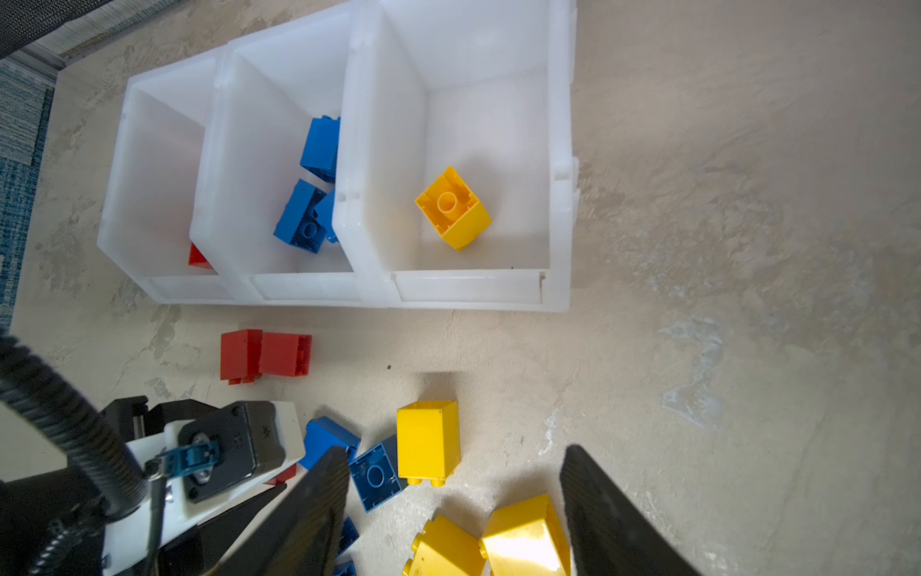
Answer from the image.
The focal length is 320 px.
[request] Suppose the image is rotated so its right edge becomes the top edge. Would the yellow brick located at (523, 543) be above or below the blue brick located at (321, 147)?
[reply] above
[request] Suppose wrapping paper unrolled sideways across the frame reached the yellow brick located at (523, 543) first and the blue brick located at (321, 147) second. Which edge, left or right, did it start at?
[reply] right
